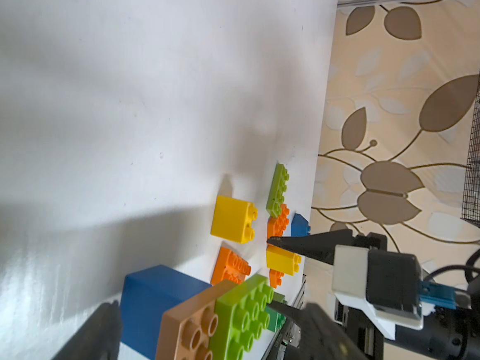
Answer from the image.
> A guess about which side of the orange brick near [232, 268] the blue brick near [158, 288] is on turned out correct. Which side was guessed, left or right?
left
> If the arms must not cross, with one working from the image's left and the other from its right, which object goes to the right arm, the orange brick near [232, 268] or the blue brick near [158, 288]?
the orange brick
> Which wording, farther from or closer to, turns 'the orange brick near [232, 268] is ___ the lens than the blue brick near [158, 288]' into an incorrect statement?
closer to
> Moving straight from the camera at a steady speed, which of the yellow brick near [235, 213] or the blue brick near [158, 288] would be reached sooner?
the blue brick
